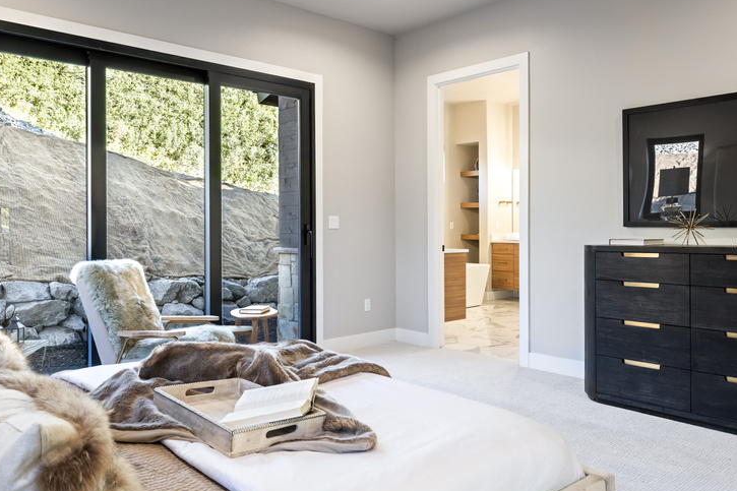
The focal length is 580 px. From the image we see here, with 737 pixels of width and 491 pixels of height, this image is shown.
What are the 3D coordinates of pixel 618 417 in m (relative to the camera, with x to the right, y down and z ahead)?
(1.40, 0.96, 3.24)

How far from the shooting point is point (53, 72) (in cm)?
362

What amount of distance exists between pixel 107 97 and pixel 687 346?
3.80m

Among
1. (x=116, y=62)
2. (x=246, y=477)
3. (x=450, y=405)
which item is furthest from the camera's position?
(x=116, y=62)

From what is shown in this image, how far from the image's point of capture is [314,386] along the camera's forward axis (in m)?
1.61

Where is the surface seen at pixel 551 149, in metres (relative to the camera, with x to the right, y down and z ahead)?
(1.35, -0.71, 4.27)

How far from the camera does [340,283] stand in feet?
16.6

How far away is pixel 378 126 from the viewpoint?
5338 millimetres

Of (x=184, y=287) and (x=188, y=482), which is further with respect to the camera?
(x=184, y=287)

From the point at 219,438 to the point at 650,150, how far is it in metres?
3.32

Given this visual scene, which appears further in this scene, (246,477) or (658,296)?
(658,296)

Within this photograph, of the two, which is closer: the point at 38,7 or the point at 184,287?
the point at 38,7

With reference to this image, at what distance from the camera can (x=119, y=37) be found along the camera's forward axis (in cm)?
378

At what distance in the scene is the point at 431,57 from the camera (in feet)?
16.8

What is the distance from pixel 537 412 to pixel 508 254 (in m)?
5.11

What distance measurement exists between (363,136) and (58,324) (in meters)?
2.84

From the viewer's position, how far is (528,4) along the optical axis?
14.4 ft

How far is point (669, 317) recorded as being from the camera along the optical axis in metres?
3.19

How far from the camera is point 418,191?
525 cm

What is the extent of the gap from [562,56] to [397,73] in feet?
5.59

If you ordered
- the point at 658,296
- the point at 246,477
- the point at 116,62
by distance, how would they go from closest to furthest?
the point at 246,477, the point at 658,296, the point at 116,62

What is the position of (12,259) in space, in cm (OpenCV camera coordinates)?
(-208, 8, 347)

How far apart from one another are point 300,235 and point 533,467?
3.53 metres
